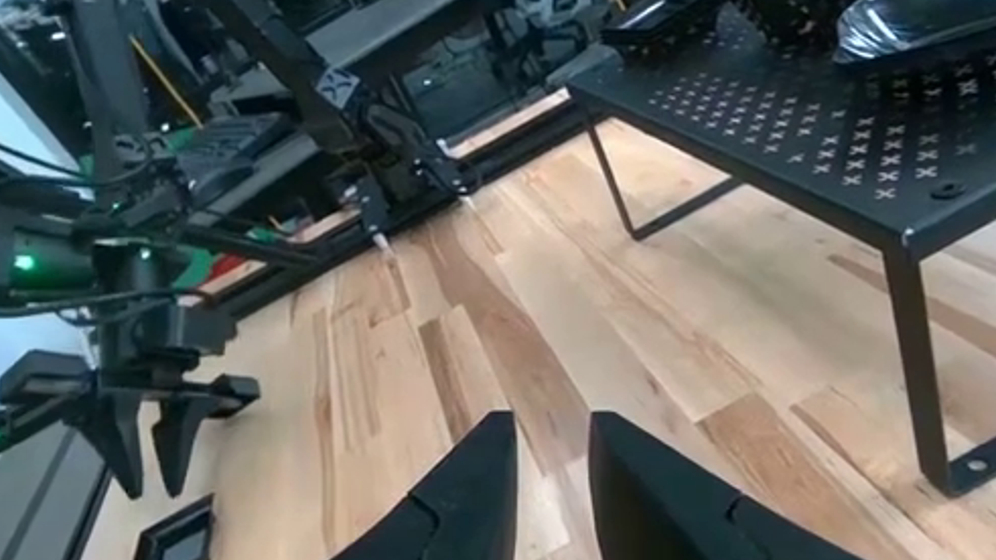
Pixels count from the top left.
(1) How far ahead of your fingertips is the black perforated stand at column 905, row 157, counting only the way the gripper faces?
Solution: 14.3cm
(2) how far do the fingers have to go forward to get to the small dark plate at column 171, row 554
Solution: 27.6cm
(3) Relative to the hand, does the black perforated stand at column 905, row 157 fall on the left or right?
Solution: right
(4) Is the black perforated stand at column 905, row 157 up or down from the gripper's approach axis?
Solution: up
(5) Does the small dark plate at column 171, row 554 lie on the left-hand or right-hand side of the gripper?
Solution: left
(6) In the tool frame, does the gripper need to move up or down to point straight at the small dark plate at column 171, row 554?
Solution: down
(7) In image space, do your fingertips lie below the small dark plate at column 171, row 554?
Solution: no
